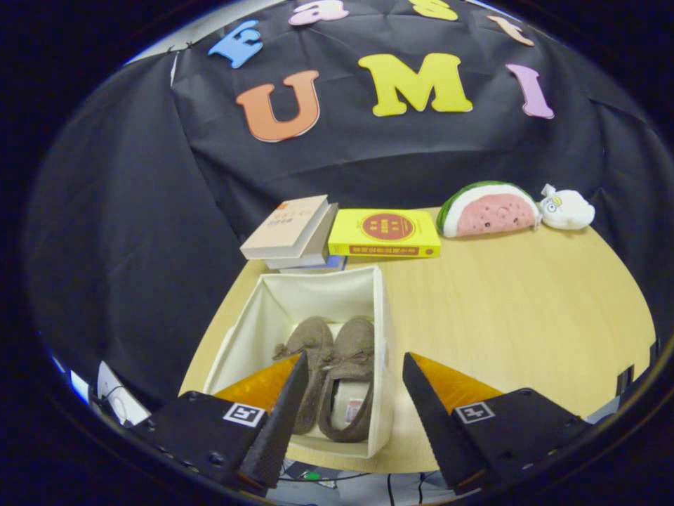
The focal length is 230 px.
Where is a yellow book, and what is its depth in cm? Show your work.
Position in the image: (385, 232)
Edge pixels: (331, 231), (437, 234)
Apparent span = √((437 − 331)² + (234 − 231)²) = 106 px
True span ≈ 26.6 cm
Distance from the camera = focal length × true span / apparent span = 230 × 26.6 / 106 = 57.7 cm
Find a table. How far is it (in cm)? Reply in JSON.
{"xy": [524, 310], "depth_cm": 34.4}
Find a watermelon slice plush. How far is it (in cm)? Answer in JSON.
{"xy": [489, 209], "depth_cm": 50.6}
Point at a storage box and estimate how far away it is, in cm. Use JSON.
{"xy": [240, 336], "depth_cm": 25.3}
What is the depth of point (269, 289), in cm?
33.9
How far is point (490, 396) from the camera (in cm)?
7.4
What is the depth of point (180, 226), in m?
0.680
